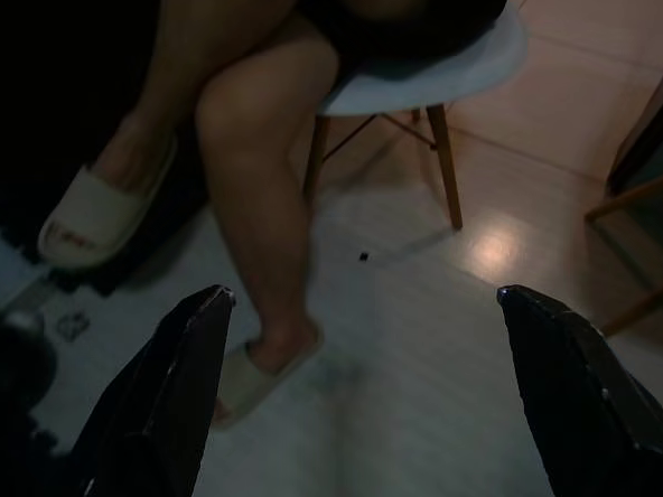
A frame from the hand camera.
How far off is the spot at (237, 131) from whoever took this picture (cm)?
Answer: 53.9 cm.
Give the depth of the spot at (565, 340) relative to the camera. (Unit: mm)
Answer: 82 mm.
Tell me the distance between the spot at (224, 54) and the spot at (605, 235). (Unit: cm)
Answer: 90.9 cm.
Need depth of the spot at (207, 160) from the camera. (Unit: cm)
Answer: 56.8 cm.
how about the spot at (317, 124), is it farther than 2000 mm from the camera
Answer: No.
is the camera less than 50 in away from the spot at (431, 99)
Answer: Yes.
